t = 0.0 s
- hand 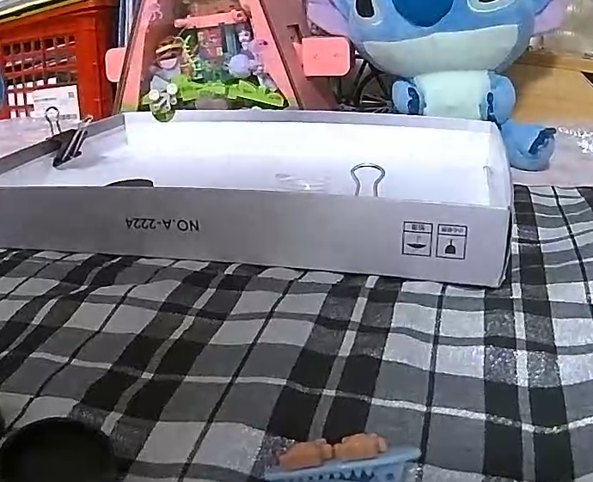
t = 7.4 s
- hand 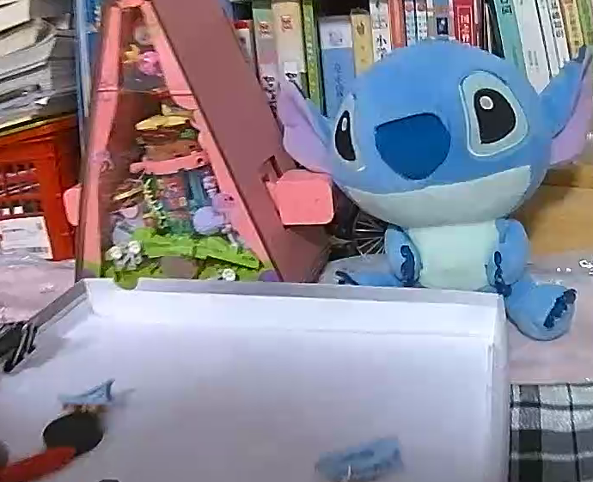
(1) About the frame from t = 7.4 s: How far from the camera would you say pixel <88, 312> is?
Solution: 45.8 centimeters
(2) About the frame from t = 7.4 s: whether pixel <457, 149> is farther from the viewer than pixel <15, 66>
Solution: no
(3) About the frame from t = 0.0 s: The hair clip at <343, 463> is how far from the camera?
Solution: 15.2 centimeters
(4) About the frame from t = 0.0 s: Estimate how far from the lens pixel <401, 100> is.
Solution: 49.7 centimeters
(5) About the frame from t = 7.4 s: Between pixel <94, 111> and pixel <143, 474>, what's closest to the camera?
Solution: pixel <143, 474>
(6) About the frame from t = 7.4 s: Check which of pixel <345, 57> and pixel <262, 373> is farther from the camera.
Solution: pixel <345, 57>
